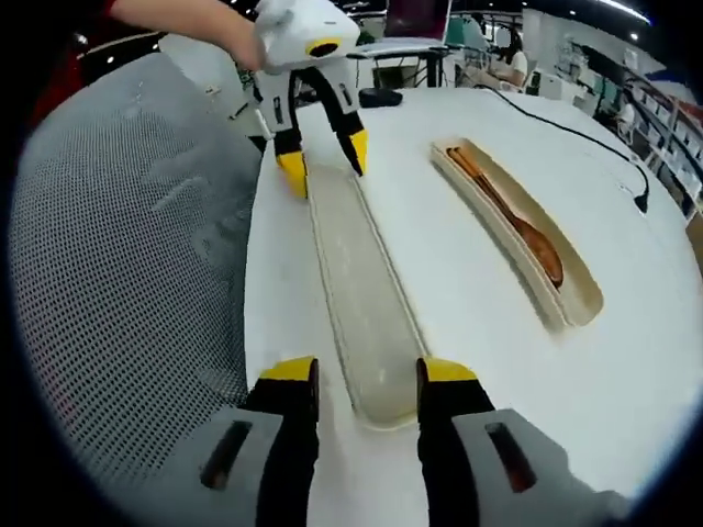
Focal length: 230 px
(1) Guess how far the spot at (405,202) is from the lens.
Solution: Around 20.5 cm.
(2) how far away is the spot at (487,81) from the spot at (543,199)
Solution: Just about 221.9 cm.
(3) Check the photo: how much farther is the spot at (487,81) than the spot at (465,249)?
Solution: The spot at (487,81) sits 130.1 cm further back.
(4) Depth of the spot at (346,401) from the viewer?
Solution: The depth is 11.4 cm.
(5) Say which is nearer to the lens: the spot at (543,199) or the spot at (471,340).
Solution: The spot at (471,340) is nearer the lens.
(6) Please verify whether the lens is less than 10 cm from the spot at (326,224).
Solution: nope
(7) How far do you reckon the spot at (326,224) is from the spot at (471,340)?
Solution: Approximately 13.9 cm.
